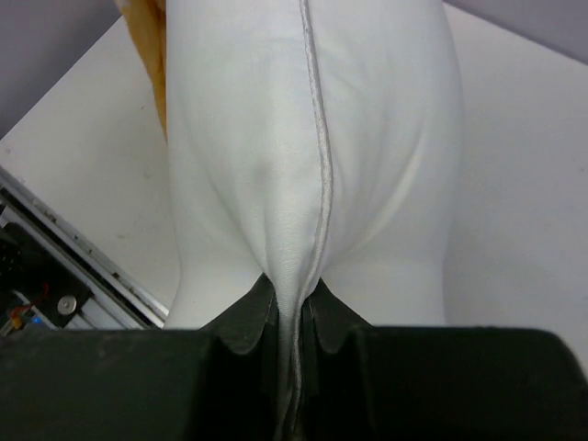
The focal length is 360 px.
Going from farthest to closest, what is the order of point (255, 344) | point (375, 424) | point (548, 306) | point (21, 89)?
1. point (21, 89)
2. point (548, 306)
3. point (255, 344)
4. point (375, 424)

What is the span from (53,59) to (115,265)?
1.482ft

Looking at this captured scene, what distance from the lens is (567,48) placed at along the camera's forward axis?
1.899 ft

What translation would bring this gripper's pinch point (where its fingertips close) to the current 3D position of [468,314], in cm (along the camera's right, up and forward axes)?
(23.9, -10.5, 33.6)

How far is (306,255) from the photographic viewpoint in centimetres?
11.1

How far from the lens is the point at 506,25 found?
0.608 m

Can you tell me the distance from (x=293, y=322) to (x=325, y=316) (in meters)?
0.023

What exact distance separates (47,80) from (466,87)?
0.761 meters

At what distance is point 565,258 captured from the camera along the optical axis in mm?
496

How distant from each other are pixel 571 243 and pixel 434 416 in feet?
1.975

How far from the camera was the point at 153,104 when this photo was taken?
61.4cm

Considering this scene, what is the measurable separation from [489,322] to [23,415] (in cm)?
54.6

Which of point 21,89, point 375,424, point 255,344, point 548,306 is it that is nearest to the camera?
point 375,424

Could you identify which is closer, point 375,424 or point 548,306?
point 375,424

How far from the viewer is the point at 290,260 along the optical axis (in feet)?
0.364

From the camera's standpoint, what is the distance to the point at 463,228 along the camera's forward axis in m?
0.515

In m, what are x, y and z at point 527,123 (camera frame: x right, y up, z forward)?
(0.359, 0.151, 0.549)

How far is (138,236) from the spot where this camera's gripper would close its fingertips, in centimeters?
47.3

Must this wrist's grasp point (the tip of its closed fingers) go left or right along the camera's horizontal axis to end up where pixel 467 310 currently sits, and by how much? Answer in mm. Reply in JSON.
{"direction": "right", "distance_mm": 238}

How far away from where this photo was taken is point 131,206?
57.4 cm

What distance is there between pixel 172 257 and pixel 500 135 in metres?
0.528

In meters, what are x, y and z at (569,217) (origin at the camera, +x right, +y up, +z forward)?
(0.391, 0.008, 0.509)

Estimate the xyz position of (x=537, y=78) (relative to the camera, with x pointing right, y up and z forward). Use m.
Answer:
(0.387, 0.227, 0.567)

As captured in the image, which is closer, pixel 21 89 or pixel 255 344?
pixel 255 344

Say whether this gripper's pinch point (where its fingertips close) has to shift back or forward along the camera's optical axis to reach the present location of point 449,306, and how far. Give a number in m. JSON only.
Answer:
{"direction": "forward", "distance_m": 0.339}

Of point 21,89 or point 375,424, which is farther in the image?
point 21,89

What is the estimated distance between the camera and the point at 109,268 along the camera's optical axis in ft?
1.827
